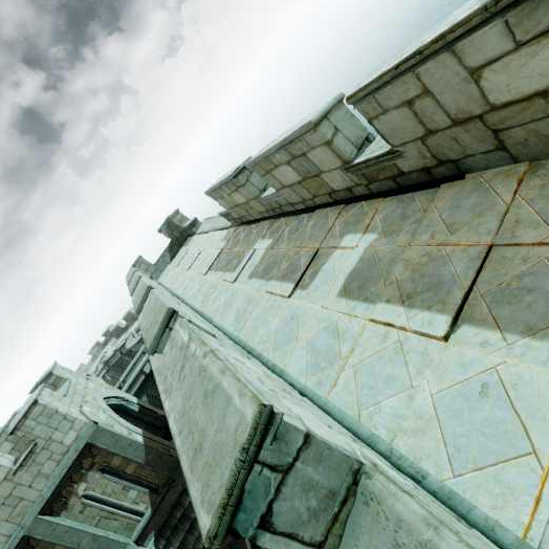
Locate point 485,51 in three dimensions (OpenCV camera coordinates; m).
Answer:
(1.51, -1.60, 2.38)

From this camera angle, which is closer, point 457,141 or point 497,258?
point 497,258

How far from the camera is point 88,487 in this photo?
38.8ft

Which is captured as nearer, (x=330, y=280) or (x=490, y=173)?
(x=490, y=173)

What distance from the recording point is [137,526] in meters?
12.6

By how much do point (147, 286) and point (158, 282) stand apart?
8342 millimetres

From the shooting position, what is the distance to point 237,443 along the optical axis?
159 centimetres

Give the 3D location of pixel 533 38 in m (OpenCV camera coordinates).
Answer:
(1.69, -1.55, 2.17)

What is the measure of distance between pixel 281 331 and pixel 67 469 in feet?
36.9

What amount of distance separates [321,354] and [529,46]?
3.03 m

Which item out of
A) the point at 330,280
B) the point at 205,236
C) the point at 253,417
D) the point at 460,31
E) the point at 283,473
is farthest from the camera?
the point at 205,236

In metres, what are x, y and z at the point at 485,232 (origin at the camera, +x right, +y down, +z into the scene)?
(1.81, -0.37, 2.90)

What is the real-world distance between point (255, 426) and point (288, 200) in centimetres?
545

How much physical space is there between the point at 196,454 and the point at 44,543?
14317mm

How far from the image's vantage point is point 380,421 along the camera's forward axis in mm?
2679

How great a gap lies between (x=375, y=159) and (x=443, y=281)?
6.10 feet

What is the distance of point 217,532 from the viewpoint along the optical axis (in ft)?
5.00

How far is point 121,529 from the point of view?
1238 centimetres

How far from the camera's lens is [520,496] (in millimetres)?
1798

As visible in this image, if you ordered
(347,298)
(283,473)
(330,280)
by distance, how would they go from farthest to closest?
(330,280) > (347,298) > (283,473)

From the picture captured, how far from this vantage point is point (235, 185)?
24.3ft

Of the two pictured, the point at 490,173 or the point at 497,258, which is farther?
the point at 490,173

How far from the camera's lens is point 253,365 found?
3.42 meters
